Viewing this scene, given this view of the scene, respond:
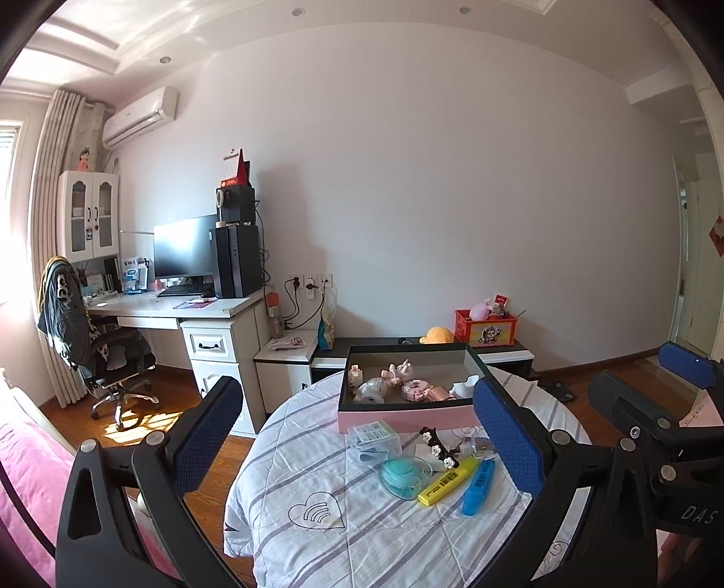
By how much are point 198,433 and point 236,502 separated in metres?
0.36

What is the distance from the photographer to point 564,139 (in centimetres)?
129.9

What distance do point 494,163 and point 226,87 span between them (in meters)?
1.88

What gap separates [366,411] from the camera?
404 millimetres

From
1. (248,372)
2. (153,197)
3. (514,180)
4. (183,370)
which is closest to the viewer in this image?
(248,372)

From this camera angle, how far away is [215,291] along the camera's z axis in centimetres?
133.2

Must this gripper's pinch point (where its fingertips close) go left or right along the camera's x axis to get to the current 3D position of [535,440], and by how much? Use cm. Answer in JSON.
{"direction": "right", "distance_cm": 5.4}

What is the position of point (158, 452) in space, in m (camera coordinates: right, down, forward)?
(-0.056, 0.044, 0.055)

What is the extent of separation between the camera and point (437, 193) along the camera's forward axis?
58.14 inches

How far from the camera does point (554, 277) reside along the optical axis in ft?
4.95

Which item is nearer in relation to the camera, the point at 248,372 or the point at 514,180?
the point at 248,372

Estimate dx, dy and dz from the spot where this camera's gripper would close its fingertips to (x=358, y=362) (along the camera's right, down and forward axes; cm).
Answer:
(0.7, 11.5, 50.2)

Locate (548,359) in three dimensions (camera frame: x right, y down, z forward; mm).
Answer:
(1388, 446, 1628)

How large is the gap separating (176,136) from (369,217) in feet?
5.19

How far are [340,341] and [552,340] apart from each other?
1.48 metres

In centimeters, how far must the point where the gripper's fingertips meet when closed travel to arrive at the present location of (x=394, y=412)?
31.2

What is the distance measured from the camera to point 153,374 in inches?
72.92

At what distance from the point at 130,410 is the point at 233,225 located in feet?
4.86

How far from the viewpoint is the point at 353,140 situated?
1.45 meters

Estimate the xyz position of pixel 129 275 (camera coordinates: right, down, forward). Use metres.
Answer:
(-1.788, -0.173, 1.662)

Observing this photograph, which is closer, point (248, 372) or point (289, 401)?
point (289, 401)

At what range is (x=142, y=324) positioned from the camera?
3.830 ft

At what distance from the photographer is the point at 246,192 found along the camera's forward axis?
52.73 inches

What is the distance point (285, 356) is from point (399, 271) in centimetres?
78.2

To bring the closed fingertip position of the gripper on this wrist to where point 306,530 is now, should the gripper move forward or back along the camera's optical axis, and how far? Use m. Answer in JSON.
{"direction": "forward", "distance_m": 0.098}

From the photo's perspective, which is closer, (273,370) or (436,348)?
(436,348)

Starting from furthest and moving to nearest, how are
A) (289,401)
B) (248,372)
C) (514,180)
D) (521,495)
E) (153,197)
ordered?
1. (153,197)
2. (514,180)
3. (248,372)
4. (289,401)
5. (521,495)
